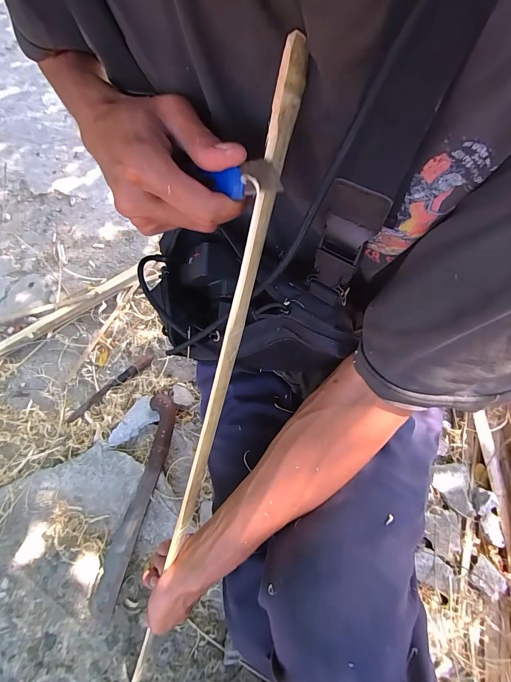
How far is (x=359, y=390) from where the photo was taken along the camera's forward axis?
255 millimetres

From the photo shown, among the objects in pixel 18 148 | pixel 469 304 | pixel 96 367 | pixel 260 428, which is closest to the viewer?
pixel 469 304

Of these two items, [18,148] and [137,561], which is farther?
[18,148]

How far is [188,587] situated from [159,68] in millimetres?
437

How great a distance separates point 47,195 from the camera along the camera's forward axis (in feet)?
3.746

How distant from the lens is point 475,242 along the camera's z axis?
16.8 centimetres

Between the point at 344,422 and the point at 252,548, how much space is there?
0.159m

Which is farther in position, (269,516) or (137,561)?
(137,561)

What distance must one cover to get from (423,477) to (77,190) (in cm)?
131.2

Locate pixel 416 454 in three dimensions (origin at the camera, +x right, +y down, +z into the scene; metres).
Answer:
(0.155, 0.109, 0.313)

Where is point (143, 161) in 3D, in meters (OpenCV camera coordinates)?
(-0.067, -0.106, 0.193)

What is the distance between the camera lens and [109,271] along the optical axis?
98.4 cm

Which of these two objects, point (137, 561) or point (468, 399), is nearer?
point (468, 399)

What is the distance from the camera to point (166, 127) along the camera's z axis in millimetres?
208

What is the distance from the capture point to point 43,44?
27.7cm

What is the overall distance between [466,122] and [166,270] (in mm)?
278

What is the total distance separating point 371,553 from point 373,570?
0.011 meters

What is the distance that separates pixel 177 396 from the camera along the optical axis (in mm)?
774

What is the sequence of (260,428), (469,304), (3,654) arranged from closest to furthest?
(469,304) → (260,428) → (3,654)

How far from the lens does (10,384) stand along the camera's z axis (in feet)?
2.739

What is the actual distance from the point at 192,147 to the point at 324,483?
0.264 metres

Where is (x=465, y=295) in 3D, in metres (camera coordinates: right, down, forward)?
(0.114, -0.025, 0.176)

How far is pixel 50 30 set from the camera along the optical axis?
264mm
